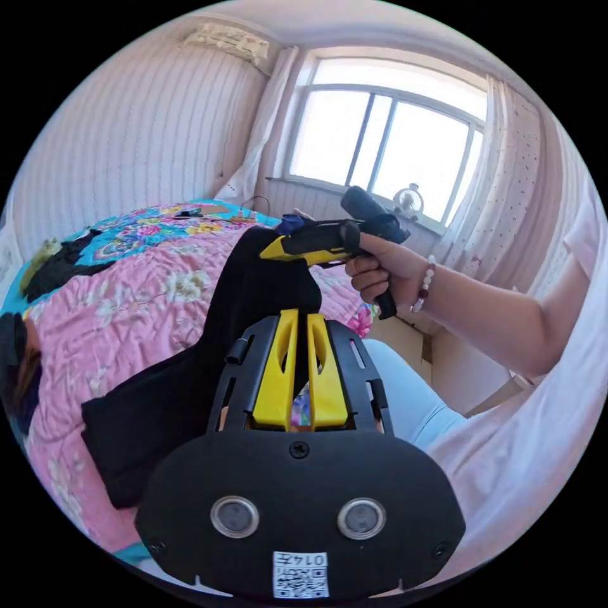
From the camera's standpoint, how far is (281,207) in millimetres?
1830

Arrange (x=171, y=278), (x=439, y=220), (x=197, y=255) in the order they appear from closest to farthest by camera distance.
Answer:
(x=171, y=278) → (x=197, y=255) → (x=439, y=220)

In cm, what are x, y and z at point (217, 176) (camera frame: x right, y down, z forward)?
(-100.9, -151.6, 153.1)

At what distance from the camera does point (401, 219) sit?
1.291 metres

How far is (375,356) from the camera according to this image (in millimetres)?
425

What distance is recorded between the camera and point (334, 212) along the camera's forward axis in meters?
1.566

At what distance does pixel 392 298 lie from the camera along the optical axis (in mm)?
213

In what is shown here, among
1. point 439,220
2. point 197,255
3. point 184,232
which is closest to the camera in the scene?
point 197,255

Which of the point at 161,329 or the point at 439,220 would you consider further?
the point at 439,220

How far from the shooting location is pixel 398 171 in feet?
3.897

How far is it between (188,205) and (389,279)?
1838mm

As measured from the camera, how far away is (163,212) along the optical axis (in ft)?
3.335

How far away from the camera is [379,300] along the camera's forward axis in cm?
21.4

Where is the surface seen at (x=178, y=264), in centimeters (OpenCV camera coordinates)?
(-46.6, -16.8, 53.8)

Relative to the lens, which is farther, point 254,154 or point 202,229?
point 254,154

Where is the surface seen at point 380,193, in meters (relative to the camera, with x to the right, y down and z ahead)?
(0.695, -1.098, 1.383)

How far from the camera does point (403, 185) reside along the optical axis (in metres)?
1.236

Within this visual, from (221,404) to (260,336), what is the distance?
0.042m

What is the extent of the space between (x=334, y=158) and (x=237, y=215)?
120.8 cm

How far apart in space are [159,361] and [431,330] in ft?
6.660

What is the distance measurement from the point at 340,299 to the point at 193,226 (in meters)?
0.963

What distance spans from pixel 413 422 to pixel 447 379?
116.4 centimetres
